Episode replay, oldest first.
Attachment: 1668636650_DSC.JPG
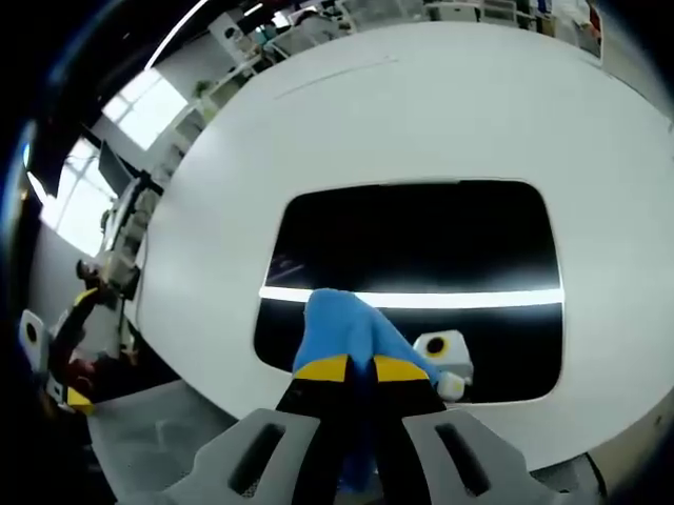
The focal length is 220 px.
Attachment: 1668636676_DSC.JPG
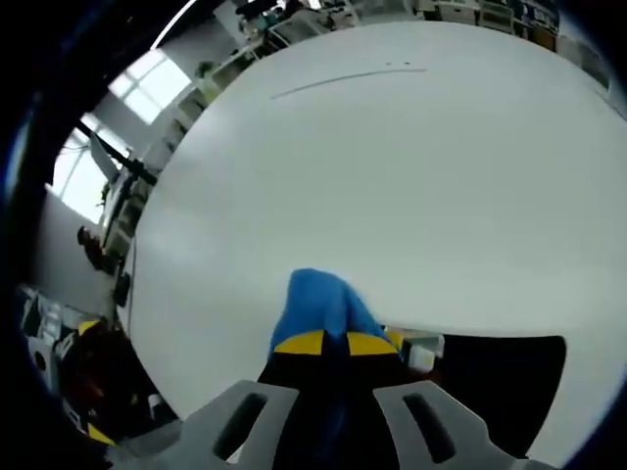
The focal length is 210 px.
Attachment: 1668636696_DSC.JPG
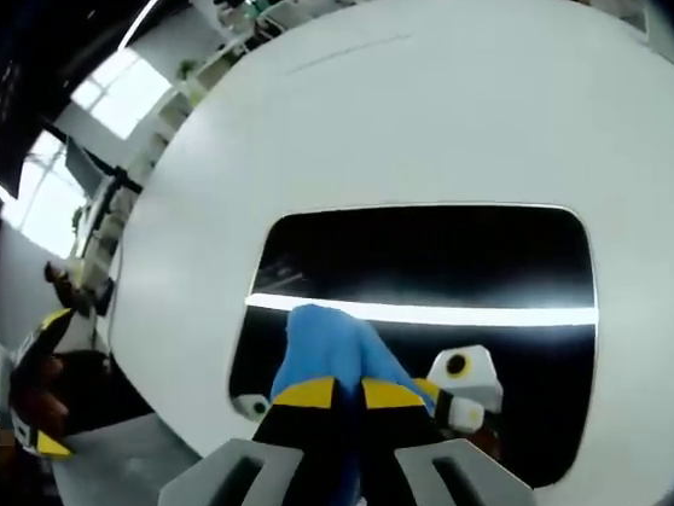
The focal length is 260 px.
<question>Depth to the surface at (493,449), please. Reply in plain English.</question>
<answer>From the viewpoint of this photo, the surface at (493,449) is 8.0 cm away.</answer>
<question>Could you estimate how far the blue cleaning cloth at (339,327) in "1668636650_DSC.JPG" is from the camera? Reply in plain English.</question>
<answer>The blue cleaning cloth at (339,327) in "1668636650_DSC.JPG" lies at roughly 12.3 cm from the camera.</answer>
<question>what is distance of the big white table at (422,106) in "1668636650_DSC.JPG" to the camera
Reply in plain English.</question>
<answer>The camera sees the big white table at (422,106) in "1668636650_DSC.JPG" at a depth of 21.6 cm.</answer>
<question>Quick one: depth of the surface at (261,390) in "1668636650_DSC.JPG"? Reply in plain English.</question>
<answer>Along the camera's viewing axis, the surface at (261,390) in "1668636650_DSC.JPG" is 15.3 cm out.</answer>
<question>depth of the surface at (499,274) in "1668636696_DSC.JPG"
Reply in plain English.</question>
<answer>The depth of the surface at (499,274) in "1668636696_DSC.JPG" is 11.9 cm.</answer>
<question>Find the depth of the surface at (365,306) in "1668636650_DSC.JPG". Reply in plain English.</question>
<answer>From where the picture was taken, the surface at (365,306) in "1668636650_DSC.JPG" is about 12.8 cm away.</answer>
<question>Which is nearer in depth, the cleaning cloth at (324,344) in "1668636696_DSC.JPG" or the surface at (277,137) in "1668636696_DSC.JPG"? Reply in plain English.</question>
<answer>Between the cleaning cloth at (324,344) in "1668636696_DSC.JPG" and the surface at (277,137) in "1668636696_DSC.JPG", the one more in the foreground is the cleaning cloth at (324,344) in "1668636696_DSC.JPG".</answer>
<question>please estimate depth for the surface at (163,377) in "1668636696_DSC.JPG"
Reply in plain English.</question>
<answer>The distance from the camera to the surface at (163,377) in "1668636696_DSC.JPG" is 21.2 cm.</answer>
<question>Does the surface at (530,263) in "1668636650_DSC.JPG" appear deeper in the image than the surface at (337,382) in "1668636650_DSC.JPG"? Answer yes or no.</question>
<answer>yes</answer>
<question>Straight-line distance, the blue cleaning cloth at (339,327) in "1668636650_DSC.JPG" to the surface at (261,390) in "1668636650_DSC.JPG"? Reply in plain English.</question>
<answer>Measured in 3D, the distance from the blue cleaning cloth at (339,327) in "1668636650_DSC.JPG" to the surface at (261,390) in "1668636650_DSC.JPG" is 10.4 cm.</answer>
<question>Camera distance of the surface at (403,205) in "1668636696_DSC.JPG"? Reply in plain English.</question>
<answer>The surface at (403,205) in "1668636696_DSC.JPG" lies at roughly 16.4 cm from the camera.</answer>
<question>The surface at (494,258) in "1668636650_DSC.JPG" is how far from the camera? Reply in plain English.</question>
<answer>The image puts the surface at (494,258) in "1668636650_DSC.JPG" at a depth of 12.6 cm.</answer>
